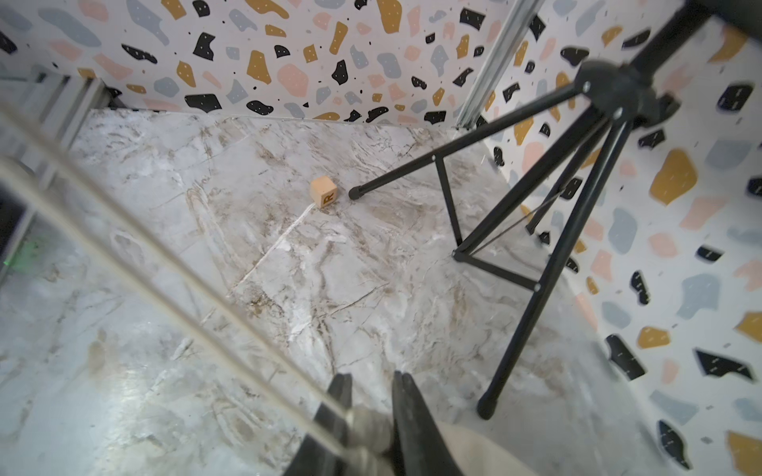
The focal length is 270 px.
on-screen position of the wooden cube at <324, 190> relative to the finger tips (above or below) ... above
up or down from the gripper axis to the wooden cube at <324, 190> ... down
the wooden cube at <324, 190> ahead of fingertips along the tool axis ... 31.3 cm
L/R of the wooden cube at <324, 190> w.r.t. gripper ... left
